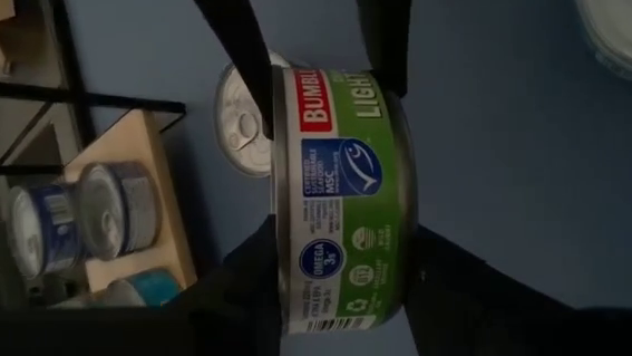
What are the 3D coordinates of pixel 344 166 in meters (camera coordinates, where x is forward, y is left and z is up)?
(0.084, -0.007, 0.003)

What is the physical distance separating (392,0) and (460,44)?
11.7 cm

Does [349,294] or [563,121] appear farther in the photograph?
[563,121]

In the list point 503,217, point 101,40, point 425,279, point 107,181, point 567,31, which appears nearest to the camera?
point 425,279

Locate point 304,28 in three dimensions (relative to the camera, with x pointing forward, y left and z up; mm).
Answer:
(249, 8, 104)

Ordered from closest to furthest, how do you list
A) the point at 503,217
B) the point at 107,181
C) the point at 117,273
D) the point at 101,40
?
the point at 503,217, the point at 107,181, the point at 117,273, the point at 101,40

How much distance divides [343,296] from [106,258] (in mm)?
285

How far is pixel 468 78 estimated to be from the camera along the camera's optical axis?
190mm

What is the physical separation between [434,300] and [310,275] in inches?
1.10

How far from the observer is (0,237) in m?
2.140

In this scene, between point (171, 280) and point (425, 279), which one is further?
point (171, 280)

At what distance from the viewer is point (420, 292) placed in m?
0.084

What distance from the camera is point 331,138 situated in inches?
3.36

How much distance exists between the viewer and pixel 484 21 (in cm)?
18.3

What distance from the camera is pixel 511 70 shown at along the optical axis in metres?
0.178

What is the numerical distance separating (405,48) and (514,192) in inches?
4.77

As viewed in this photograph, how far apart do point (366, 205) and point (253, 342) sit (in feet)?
0.124

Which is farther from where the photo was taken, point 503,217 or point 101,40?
point 101,40

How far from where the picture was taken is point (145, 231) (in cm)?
29.2

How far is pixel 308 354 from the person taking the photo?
0.279 meters

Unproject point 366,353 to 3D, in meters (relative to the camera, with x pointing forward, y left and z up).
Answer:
(0.247, -0.034, -0.120)

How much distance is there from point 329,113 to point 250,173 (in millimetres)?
169

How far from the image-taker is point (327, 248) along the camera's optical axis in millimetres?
83
